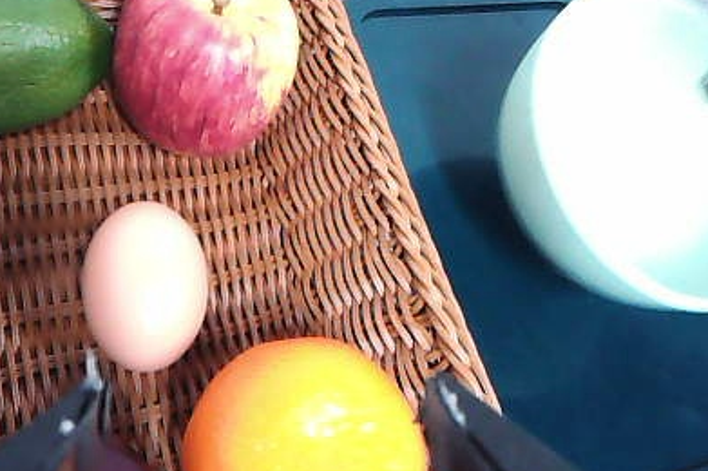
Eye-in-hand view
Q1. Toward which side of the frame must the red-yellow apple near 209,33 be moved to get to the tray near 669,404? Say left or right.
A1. Right

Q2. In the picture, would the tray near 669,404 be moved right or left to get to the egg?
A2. Left

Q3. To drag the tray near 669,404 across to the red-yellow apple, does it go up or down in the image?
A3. Up

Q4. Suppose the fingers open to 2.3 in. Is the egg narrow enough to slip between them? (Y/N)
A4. Y

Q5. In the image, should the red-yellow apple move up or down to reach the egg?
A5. Down

